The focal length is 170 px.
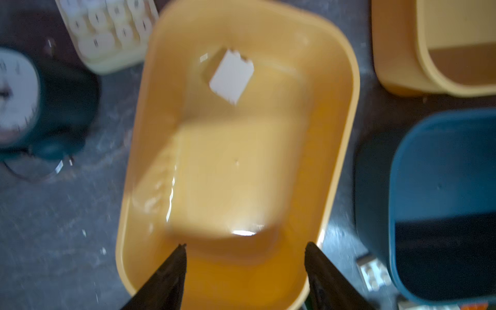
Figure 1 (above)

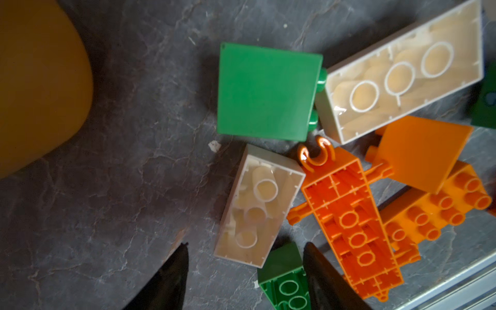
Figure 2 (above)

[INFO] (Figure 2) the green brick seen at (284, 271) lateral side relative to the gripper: Right
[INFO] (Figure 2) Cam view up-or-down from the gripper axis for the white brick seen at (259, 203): Up
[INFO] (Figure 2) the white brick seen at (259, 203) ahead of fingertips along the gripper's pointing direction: 0.4 inches
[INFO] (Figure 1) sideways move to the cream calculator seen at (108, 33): Left: 4.9 inches
